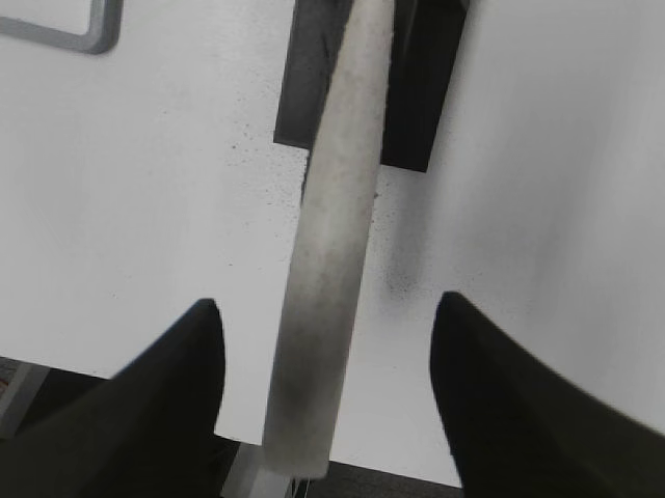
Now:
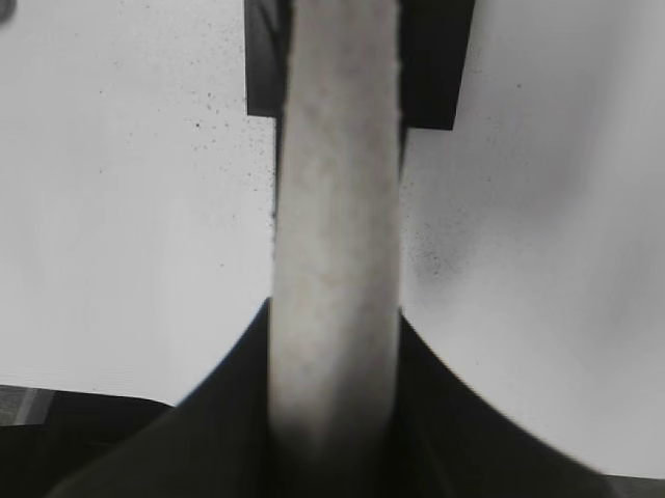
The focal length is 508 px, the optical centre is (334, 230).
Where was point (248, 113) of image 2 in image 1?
[274, 142]
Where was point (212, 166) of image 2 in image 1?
[239, 181]
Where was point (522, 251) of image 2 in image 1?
[475, 279]
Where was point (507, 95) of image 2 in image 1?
[469, 153]
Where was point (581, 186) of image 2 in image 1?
[522, 230]
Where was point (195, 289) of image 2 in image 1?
[204, 285]
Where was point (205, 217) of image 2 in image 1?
[225, 222]
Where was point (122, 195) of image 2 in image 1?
[161, 196]
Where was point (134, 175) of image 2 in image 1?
[175, 181]
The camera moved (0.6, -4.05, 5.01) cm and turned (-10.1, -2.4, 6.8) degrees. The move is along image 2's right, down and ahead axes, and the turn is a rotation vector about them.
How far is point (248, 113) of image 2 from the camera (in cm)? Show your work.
In image 1: (274, 142)
Lens distortion: small
Corrected for the turn = (274, 142) rotated by (10.1, 2.4, -6.8) degrees = (277, 54)
Disparity in y = 54 - 113 = -59 px
Pixels from centre = 54 - 230 = -176 px
Depth = (focal length × move down - pixels from centre × move ahead) / disparity = (508 × (-4.05) - (-176) × 5.01) / (-59) = (-2057.4 - (-881.76)) / (-59) = -1175.64 / (-59) = 19.9 cm
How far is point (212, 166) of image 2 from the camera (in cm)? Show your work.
In image 1: (239, 181)
Lens distortion: small
Corrected for the turn = (239, 181) rotated by (10.1, 2.4, -6.8) degrees = (248, 100)
Disparity in y = 100 - 166 = -66 px
Pixels from centre = 100 - 230 = -130 px
Depth = (focal length × move down - pixels from centre × move ahead) / disparity = (508 × (-4.05) - (-130) × 5.01) / (-66) = (-2057.4 - (-651.3)) / (-66) = -1406.1 / (-66) = 21.3 cm
